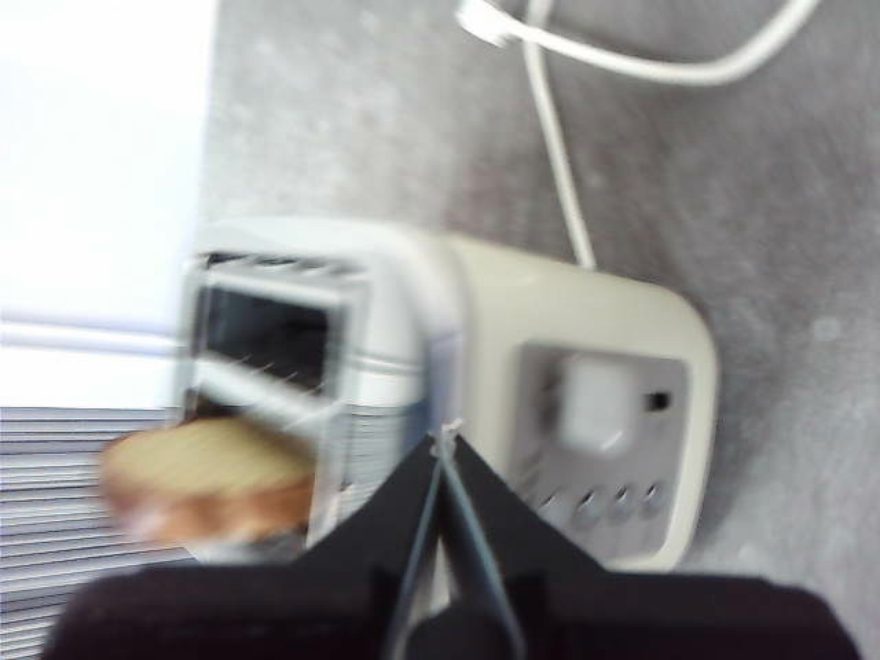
What two moves in the plane perpendicular to the gripper's axis would put the TCP in line with the bread (millimetres)? Format: JSON Count right and down as positive.
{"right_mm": -84, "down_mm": 64}
What's the planar correction from the current tool axis to the button at (591,509) (millimetres)? Format: JSON Positive means right and down.
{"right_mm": 52, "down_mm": 73}
Distance of the bread from the lens (millimetres)? Format: JSON
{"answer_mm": 232}
How far in front of the end effector tip, along its axis, is the button at (591,509) (millimetres)? Format: JSON
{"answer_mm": 75}
